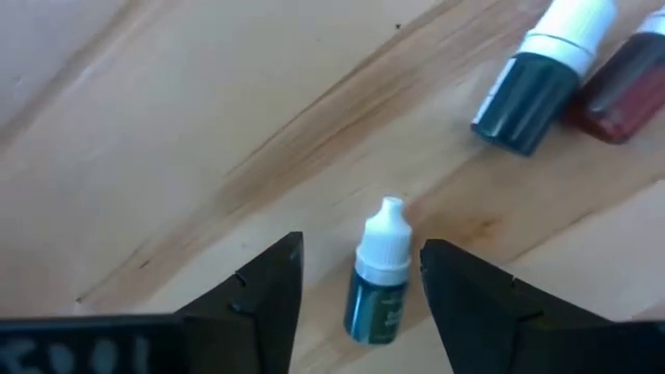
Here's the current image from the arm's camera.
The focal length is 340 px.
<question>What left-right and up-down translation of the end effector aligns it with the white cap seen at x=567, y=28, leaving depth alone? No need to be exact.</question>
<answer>right: 0.05 meters, up: 0.06 meters</answer>
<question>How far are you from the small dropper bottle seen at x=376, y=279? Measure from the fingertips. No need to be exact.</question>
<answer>around 0.01 meters</answer>
